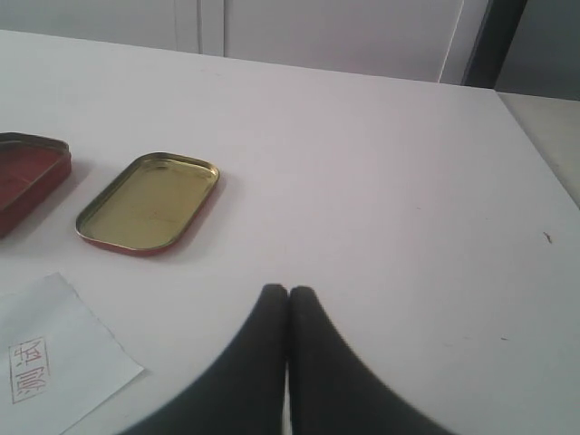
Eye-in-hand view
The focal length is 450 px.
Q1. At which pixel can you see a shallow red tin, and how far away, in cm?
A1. [28, 178], 39.6 centimetres

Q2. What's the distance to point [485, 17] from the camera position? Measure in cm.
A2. Roughly 71.3 centimetres.

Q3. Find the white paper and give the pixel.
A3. [49, 368]

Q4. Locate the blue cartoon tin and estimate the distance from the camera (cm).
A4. I can't spot any blue cartoon tin.

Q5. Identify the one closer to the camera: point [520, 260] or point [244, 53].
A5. It looks like point [520, 260] is nearer.

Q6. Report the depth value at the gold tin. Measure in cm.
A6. Approximately 40.5 centimetres.

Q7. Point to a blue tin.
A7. This image doesn't seem to have a blue tin in it.

